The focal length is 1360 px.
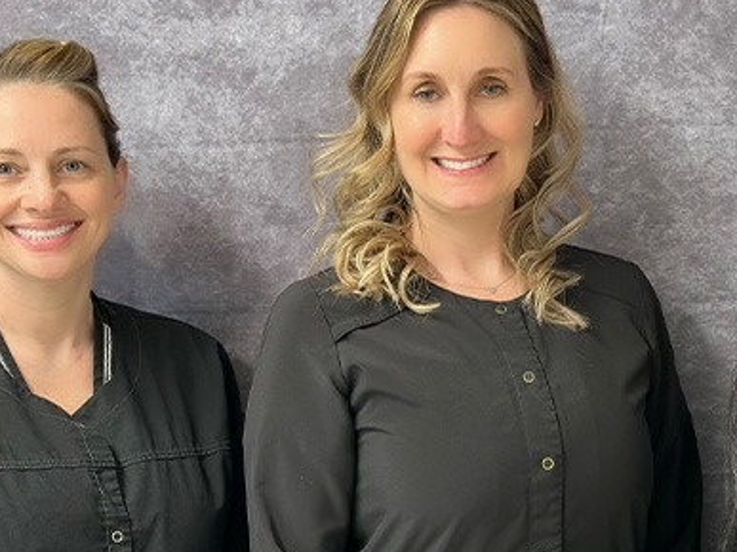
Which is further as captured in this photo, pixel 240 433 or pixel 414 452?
pixel 240 433

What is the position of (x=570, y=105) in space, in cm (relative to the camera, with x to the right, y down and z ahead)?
(36, -31, 243)

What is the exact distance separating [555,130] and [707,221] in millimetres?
435

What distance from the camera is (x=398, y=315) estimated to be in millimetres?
2280

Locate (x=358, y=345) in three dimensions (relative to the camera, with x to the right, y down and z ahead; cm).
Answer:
(-2, 12, 225)

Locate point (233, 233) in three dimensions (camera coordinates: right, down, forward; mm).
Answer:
(-285, -90, 2894)

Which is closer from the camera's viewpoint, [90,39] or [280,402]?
[280,402]

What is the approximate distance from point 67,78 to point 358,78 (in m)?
0.55

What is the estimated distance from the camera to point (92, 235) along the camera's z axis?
2.51m

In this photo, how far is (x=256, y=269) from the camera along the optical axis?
9.49ft

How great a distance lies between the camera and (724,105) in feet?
8.54

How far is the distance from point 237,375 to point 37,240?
0.61m

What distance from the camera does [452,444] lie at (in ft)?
7.14

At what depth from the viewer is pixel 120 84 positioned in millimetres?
2901

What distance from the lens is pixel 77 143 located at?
8.16 feet

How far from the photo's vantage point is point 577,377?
2241mm

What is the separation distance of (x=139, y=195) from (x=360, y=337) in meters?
0.87

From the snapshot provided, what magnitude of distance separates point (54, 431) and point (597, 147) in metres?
1.17

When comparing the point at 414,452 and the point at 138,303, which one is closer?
the point at 414,452

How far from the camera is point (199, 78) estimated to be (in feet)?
9.40

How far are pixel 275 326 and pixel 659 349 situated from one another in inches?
26.8
